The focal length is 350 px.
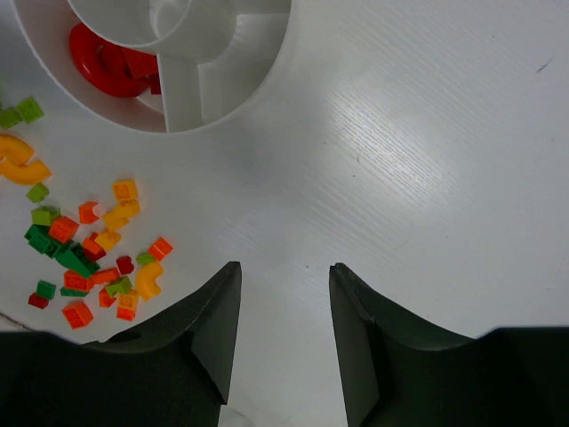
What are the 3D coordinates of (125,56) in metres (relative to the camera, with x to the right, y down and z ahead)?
(-0.104, -0.102, 0.219)

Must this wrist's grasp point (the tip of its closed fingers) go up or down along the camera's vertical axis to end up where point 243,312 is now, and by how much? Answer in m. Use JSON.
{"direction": "down", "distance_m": 0.072}

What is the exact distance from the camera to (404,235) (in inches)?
12.25

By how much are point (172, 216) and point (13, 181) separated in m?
0.14

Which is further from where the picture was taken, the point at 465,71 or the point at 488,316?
the point at 488,316

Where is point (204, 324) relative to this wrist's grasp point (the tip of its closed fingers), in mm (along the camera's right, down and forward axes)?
(-18, 4, -65)

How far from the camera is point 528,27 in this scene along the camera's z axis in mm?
253

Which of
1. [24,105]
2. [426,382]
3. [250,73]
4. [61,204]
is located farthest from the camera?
[61,204]

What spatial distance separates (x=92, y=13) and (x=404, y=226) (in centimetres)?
26.4

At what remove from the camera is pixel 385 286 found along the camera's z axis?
329 millimetres

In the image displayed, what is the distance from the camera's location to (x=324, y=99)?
276mm

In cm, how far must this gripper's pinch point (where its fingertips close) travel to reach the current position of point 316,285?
19.0

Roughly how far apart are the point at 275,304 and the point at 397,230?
5.35 inches

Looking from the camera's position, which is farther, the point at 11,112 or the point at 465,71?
the point at 11,112

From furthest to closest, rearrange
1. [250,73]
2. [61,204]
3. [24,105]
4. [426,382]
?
1. [61,204]
2. [24,105]
3. [250,73]
4. [426,382]

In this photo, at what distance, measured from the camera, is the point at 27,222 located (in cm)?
32.4

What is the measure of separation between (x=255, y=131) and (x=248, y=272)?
5.16 inches

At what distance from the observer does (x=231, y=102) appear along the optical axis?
27.1 centimetres

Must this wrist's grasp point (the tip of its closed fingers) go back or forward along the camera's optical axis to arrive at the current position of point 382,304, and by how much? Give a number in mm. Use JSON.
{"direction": "back", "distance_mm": 52}

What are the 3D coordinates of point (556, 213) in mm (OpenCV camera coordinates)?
(229, -4, 298)

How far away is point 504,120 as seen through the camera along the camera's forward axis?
275 millimetres

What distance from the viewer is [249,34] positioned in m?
0.25

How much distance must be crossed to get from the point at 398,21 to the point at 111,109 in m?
0.21

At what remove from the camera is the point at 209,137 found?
290mm

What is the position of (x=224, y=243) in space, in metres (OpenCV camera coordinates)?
(-0.061, 0.023, 0.322)

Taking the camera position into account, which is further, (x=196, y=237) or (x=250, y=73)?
(x=196, y=237)

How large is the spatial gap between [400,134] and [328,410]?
30.2 cm
